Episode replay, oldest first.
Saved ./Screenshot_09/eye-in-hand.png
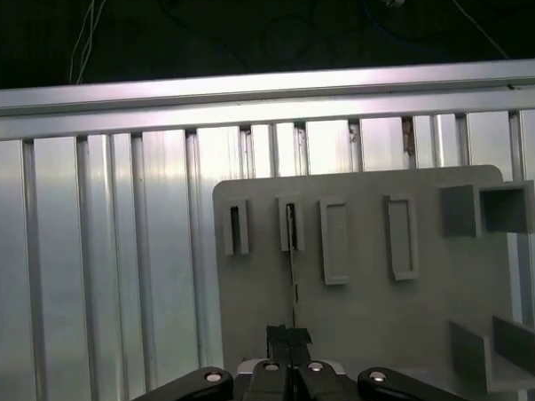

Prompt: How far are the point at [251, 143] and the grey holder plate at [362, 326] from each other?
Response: 6.0 inches

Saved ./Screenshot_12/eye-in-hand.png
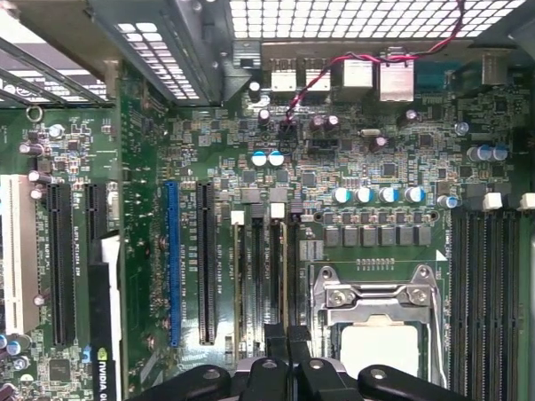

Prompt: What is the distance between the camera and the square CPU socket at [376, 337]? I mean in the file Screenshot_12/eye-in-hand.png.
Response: 7.6 inches

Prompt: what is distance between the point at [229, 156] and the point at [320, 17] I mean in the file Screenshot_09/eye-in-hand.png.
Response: 38.9 inches

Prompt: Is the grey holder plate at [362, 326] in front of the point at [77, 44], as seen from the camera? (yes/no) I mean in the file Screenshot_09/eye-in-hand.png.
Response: yes

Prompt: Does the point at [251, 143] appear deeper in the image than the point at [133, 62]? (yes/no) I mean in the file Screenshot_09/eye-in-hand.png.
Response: no

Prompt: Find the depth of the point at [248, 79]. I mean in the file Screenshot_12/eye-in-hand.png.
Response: 7.6 inches

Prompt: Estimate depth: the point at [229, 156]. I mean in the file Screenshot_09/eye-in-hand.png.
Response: 10.1 inches

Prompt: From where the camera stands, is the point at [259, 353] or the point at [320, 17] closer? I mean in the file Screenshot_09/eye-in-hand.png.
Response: the point at [259, 353]

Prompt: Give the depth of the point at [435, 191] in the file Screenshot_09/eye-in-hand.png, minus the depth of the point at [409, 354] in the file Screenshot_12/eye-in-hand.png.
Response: 2.2 inches

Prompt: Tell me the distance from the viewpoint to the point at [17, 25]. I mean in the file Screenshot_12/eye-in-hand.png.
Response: 4.1 inches

